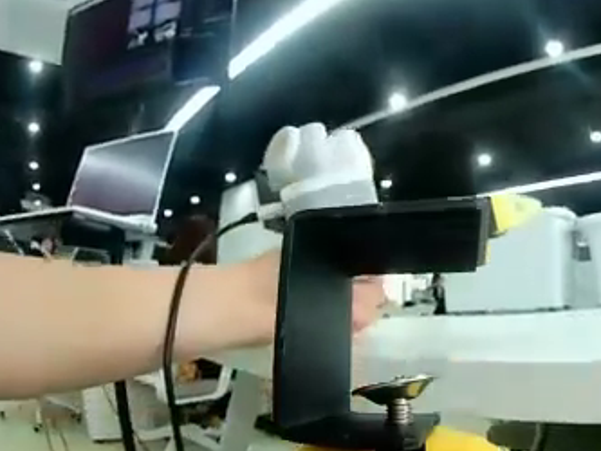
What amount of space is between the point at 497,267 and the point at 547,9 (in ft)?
8.189

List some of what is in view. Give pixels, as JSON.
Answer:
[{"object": "black C-shaped fixture", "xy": [334, 320]}]

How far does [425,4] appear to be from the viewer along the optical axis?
248.0 centimetres

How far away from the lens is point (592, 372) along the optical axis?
9.4 centimetres

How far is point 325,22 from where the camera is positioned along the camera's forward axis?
2870 mm

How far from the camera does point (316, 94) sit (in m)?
3.893

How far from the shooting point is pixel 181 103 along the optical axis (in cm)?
367.1

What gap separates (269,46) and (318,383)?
2.908m

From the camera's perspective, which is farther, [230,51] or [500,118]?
[500,118]

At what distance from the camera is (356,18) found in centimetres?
278.2

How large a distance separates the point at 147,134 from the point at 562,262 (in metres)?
1.141

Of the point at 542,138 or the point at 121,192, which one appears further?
the point at 542,138

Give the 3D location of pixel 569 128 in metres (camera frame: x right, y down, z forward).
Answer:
(2.981, -1.173, 3.456)

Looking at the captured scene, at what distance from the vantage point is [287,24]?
241.0cm

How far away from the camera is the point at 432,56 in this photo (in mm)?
3038

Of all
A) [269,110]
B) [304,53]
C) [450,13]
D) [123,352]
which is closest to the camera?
[123,352]

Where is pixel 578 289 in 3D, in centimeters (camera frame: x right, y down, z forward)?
(77.4, 18.3, 85.7)

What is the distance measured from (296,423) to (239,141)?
16.461ft
